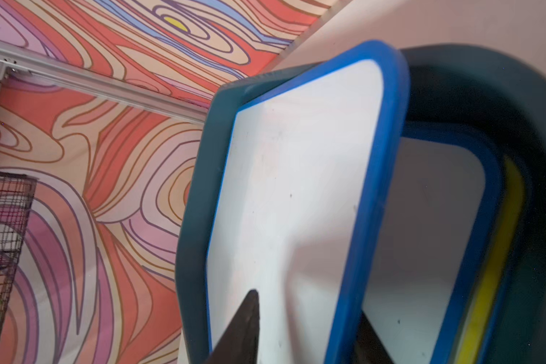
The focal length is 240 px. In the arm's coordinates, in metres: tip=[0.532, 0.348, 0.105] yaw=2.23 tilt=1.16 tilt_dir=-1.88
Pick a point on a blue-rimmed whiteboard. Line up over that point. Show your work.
Blue-rimmed whiteboard: pixel (315, 138)
Where the gripper would land: (302, 302)
Offset right in the image ≈ 0.016 m
Offset up in the image ≈ 0.058 m
Image right, in the arm's axes = (cos(yaw), sin(yaw)) = (cos(2.23), sin(2.23)) = (-0.612, 0.790)
Image up, in the arm's axes = (-sin(yaw), cos(yaw)) = (-0.790, -0.612)
Move = offset right · image right + offset up · image up = 0.016 · (-0.612, 0.790) + 0.058 · (-0.790, -0.612) = (-0.056, -0.023) m
Target = tip + move = (0.532, 0.348) + (-0.056, -0.023) = (0.476, 0.325) m
Length of the move = √((-0.056)² + (-0.023)²) = 0.061 m
Already lined up (within 0.02 m)? 0.061 ≥ 0.02, so no
